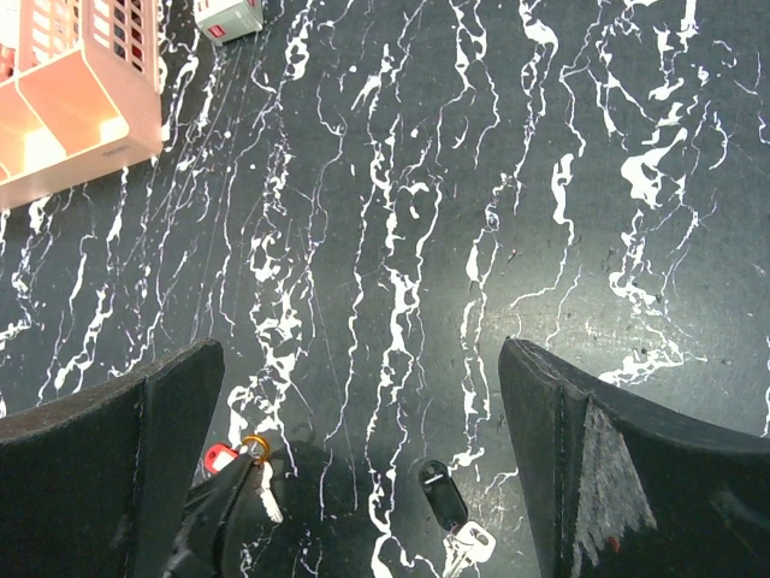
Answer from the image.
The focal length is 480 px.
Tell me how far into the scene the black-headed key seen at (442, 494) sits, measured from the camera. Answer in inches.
13.1 inches

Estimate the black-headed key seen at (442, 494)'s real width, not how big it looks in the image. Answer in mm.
24 millimetres

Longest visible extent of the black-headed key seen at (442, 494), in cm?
5.0 centimetres

